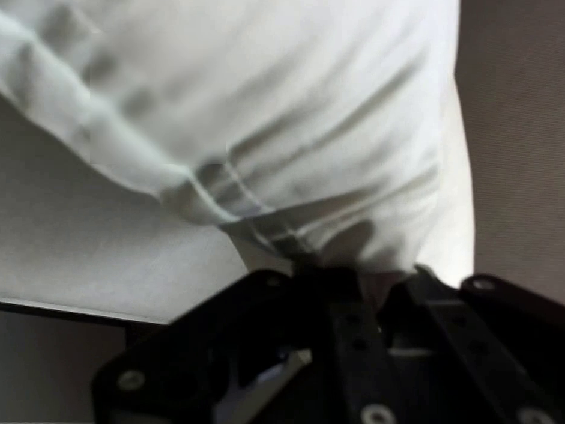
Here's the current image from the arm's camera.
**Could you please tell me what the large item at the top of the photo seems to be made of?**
It seems to be made of a soft, wrinkled fabric.

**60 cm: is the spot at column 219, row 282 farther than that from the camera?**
No

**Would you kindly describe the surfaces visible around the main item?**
There is a plain pale grey surface on the left and a darker grey-brown area on the right.

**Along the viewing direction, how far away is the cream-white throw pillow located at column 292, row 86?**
Looks like 9.7 cm.

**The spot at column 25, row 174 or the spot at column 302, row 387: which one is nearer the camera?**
Should be the spot at column 302, row 387.

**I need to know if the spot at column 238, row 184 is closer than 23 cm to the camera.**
Yes

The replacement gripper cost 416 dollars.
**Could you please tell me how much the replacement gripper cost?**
416 dollars.

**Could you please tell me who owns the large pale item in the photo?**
Sorry, the photo can't show that.

